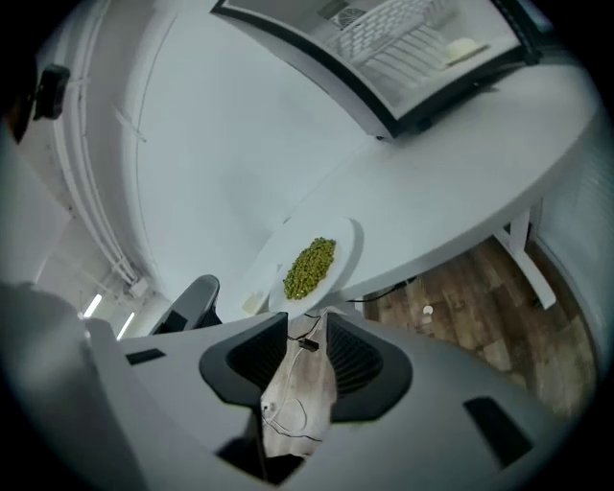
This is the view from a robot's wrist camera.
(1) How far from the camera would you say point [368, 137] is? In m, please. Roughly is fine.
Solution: 0.45
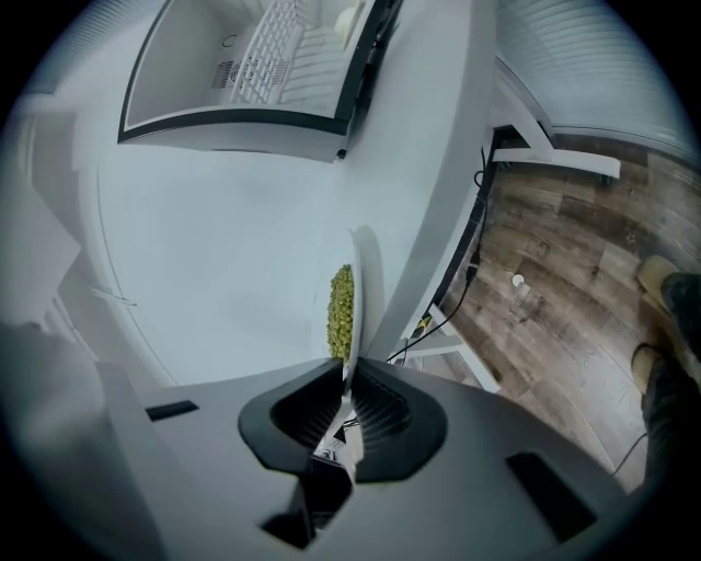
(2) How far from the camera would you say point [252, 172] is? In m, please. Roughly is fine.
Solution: 0.47
